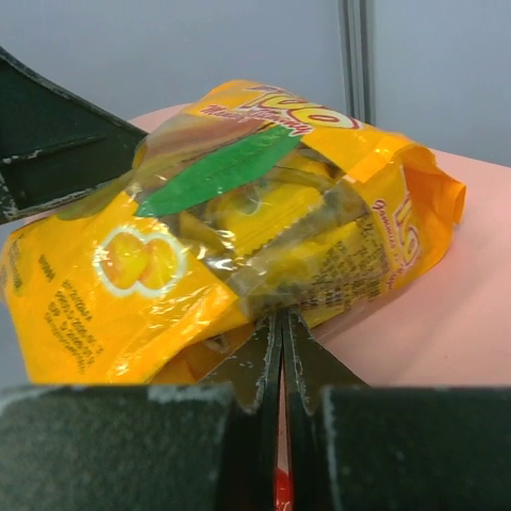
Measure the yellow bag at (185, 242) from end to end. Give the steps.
Actual span ≈ 14.7 cm
Edges: (14, 321), (411, 140)
Span in pixels = √((411 − 14)² + (321 − 140)²) = 436 px
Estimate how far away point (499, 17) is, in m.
0.37
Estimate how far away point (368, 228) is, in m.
0.14
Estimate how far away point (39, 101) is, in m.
0.18
